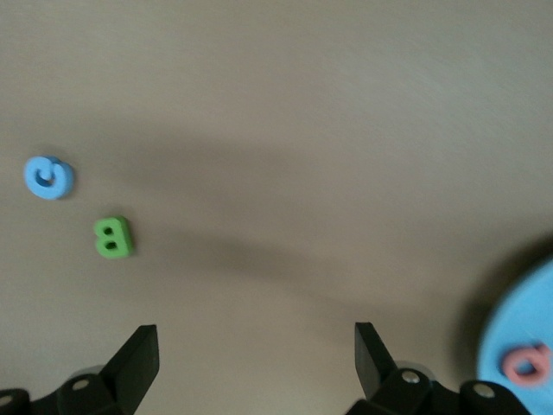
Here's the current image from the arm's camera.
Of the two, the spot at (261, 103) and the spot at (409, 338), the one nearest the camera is the spot at (261, 103).
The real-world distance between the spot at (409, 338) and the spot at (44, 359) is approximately 315 millimetres.
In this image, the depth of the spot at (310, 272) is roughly 257 millimetres.
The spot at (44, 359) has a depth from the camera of 295 millimetres.
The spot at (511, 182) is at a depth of 231 millimetres.
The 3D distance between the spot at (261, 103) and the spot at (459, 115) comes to 134 millimetres.
